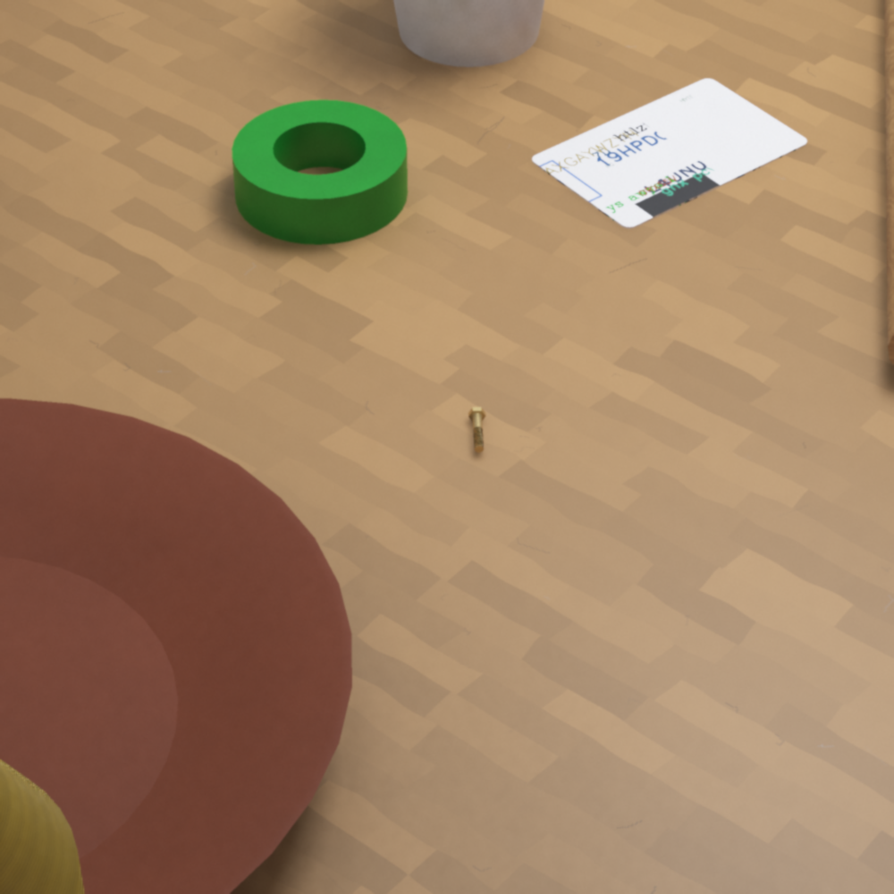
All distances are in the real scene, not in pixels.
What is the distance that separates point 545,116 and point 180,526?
25.8cm

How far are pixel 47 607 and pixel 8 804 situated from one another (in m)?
0.248

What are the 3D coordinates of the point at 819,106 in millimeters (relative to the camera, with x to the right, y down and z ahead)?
(136, -124, 885)

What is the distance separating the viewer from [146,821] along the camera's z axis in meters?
0.626

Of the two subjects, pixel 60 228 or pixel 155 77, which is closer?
pixel 60 228

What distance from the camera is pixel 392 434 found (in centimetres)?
74.9

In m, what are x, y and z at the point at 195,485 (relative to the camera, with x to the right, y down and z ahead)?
(-0.073, 0.011, 0.703)

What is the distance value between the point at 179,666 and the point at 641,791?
132mm

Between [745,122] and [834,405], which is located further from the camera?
[745,122]

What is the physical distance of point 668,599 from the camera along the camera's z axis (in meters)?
0.694

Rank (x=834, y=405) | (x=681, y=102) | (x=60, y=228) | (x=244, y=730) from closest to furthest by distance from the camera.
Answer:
(x=244, y=730) → (x=834, y=405) → (x=60, y=228) → (x=681, y=102)

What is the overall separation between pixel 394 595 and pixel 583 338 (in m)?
0.132

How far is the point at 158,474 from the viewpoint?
0.708 metres

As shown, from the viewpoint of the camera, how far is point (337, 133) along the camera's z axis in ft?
2.779

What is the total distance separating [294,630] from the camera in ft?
2.167

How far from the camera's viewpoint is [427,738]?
2.147 ft

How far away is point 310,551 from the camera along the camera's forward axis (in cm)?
67.6
